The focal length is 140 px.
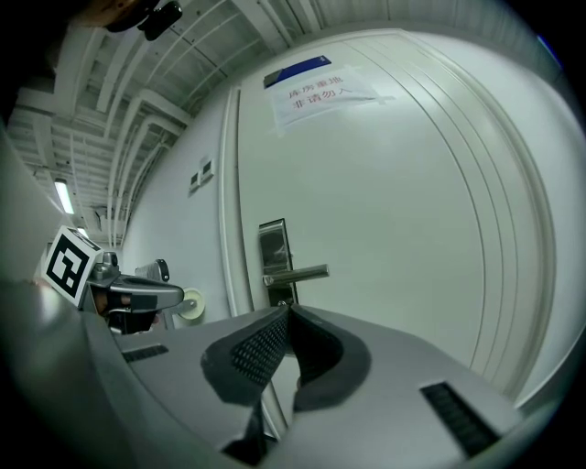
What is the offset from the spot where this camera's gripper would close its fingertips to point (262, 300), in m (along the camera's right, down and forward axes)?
(-0.070, 0.105, 0.219)

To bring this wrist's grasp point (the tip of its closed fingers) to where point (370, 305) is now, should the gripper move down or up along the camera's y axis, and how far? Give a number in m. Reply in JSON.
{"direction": "down", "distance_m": 0.080}

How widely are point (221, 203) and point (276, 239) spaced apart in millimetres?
265

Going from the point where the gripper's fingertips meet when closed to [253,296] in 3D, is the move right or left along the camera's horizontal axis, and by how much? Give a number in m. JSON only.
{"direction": "left", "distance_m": 0.096}

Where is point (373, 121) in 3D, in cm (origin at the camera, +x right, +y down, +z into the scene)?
(19.6, -28.4, 25.2)

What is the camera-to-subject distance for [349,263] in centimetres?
25.8

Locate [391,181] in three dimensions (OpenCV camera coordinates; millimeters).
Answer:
(200, -113, 236)

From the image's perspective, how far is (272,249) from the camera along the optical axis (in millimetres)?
315

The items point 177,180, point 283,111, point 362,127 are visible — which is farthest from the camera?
point 177,180

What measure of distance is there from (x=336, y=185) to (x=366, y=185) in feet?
0.206

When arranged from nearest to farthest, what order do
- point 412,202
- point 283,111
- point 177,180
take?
point 412,202, point 283,111, point 177,180

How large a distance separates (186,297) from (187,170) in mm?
674

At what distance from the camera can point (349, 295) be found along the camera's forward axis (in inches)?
9.94

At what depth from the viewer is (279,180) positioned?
33.2 centimetres

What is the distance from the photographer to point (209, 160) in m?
0.535

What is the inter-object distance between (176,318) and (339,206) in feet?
3.184

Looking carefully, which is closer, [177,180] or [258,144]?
[258,144]

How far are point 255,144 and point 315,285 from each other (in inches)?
17.05

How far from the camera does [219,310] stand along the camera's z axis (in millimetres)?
436

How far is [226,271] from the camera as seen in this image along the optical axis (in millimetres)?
401

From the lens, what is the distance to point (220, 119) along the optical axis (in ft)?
1.817

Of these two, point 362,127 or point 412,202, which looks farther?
point 362,127

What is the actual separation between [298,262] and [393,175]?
274 mm

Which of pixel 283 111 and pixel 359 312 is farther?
pixel 283 111

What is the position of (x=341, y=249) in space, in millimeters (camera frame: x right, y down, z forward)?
(97, 24, 266)

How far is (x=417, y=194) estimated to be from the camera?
0.215 meters

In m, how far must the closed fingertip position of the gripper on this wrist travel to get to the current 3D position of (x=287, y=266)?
0.189
